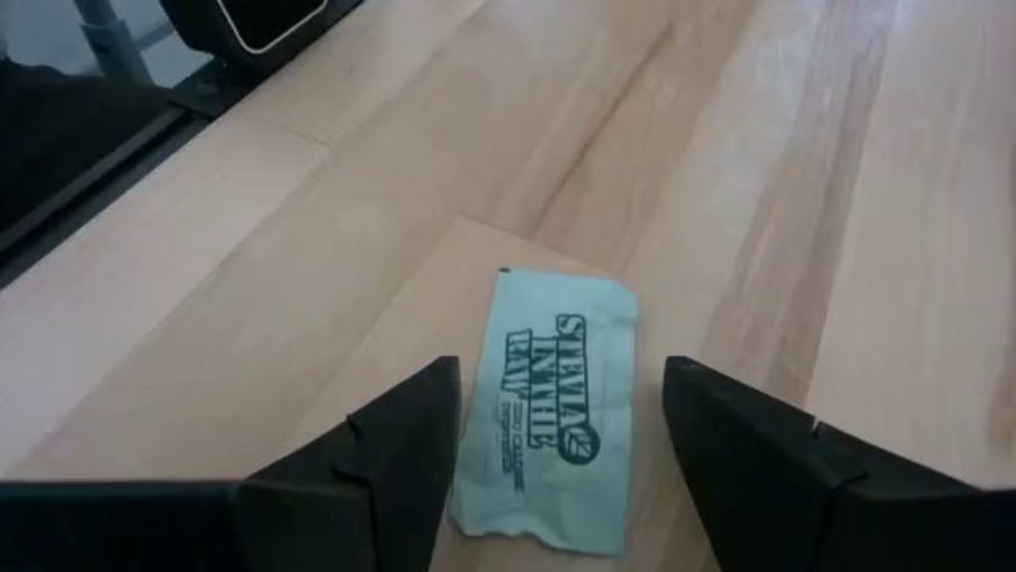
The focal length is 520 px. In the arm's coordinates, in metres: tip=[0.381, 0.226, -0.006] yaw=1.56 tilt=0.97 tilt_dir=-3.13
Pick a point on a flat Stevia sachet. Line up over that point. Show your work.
Flat Stevia sachet: at (548, 412)
Going straight down, the gripper lands at: (558, 382)
Gap right in the picture ≈ -0.003 m
Gap up in the picture ≈ -0.006 m
Picture right, in the arm's axes = (cos(yaw), sin(yaw)) = (cos(1.56), sin(1.56)) = (0.011, 1.000)
Picture up, in the arm's axes = (-sin(yaw), cos(yaw)) = (-1.000, 0.011)
Move = gap right × picture right + gap up × picture up = -0.003 × (0.011, 1.000) + (-0.006) × (-1.000, 0.011) = (0.006, -0.003) m
New position = tip + move = (0.381, 0.226) + (0.006, -0.003) = (0.387, 0.223) m
Distance to move = √(0.006² + (-0.003)²) = 0.007 m
Lined up before moving (within 0.02 m)? 0.007 < 0.02, so yes
